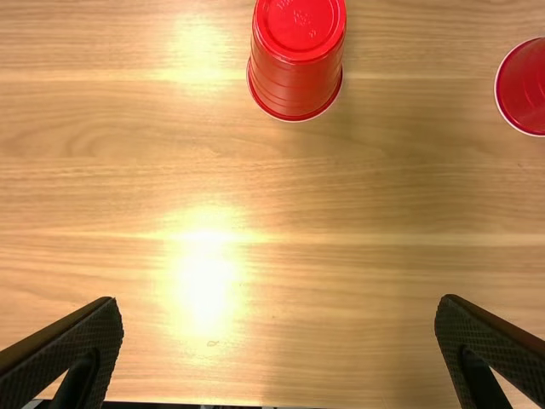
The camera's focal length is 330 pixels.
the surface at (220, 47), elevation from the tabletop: 0.0 in
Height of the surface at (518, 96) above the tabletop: 0.9 in
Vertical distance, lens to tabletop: 13.3 in
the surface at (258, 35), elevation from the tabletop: 4.3 in
